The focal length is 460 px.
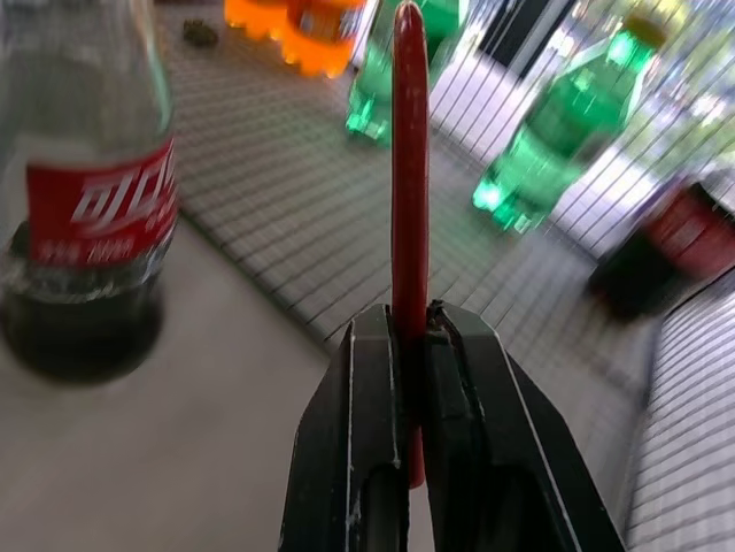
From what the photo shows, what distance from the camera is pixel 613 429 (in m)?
0.263

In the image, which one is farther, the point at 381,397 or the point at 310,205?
the point at 310,205

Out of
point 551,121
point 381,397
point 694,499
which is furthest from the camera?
point 551,121

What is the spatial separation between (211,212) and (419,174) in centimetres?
20.1

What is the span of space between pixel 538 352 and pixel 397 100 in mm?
250

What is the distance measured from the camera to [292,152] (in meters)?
0.327

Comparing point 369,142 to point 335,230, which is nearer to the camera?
point 335,230

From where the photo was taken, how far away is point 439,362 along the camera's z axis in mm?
71

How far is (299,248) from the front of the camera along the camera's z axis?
0.857ft

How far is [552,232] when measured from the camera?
412 mm

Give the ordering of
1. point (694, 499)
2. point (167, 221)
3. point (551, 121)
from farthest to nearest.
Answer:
point (551, 121)
point (694, 499)
point (167, 221)

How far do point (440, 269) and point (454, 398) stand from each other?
24.8 cm

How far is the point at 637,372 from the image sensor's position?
12.35 inches

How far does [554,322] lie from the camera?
0.319 metres

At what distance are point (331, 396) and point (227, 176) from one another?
0.239 m

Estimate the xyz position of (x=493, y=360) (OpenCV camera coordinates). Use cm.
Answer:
(2.0, 1.3, 7.0)

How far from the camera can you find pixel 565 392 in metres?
0.272

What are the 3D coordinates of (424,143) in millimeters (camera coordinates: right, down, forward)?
(10, -22, 76)

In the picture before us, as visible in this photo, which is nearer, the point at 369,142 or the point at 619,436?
the point at 619,436

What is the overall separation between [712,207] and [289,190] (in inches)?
10.29

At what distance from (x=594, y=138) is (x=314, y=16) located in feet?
0.772

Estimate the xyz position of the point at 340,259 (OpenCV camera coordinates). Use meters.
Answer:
(-0.014, -0.010, 0.269)

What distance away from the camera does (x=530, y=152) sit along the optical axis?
0.332 metres
